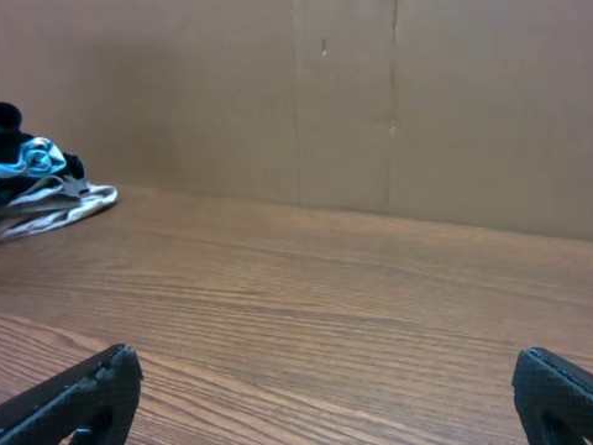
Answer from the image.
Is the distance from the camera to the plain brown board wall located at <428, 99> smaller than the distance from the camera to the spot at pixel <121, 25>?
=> yes
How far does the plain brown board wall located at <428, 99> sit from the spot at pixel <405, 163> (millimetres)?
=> 99 millimetres
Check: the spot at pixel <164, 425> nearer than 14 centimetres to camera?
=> no
